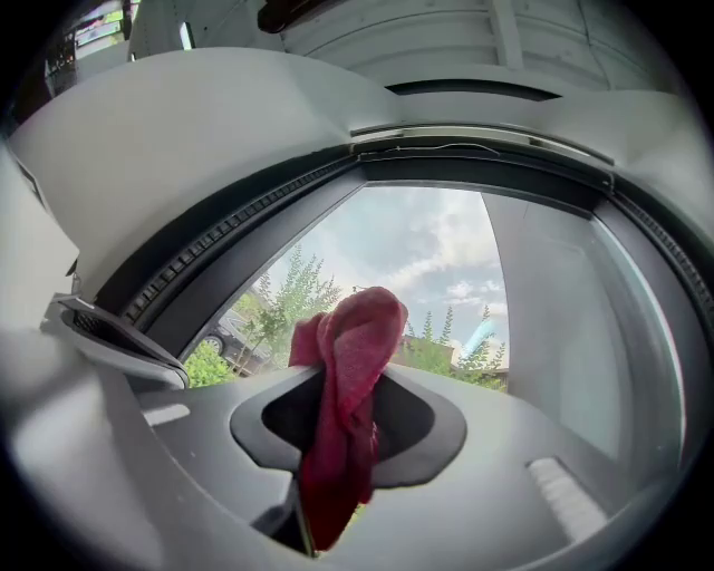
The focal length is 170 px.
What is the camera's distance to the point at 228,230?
6.94 inches

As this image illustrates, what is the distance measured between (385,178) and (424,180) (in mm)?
104

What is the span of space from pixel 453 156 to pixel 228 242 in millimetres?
430

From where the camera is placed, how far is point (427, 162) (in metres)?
0.32

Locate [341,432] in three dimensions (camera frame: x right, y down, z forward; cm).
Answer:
(-0.8, 7.8, 7.1)

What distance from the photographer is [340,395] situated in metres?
0.08

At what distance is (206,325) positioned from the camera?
0.17 meters

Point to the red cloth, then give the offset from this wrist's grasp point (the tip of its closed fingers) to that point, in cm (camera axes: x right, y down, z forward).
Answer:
(346, 413), offset (0.2, 1.2, -3.5)

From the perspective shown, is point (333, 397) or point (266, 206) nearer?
point (333, 397)

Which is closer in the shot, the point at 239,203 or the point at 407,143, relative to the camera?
the point at 239,203

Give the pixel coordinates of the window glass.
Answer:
[446, 268]

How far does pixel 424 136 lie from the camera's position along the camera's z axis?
0.30 meters

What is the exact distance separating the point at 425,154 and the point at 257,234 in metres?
0.36

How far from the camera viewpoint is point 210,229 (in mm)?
160

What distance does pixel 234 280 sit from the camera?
198mm

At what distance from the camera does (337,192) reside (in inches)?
13.65

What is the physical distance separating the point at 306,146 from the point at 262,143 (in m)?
0.11

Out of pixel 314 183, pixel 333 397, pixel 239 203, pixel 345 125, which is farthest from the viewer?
pixel 345 125

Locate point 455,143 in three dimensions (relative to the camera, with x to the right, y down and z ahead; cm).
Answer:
(20.9, -29.3, 26.4)
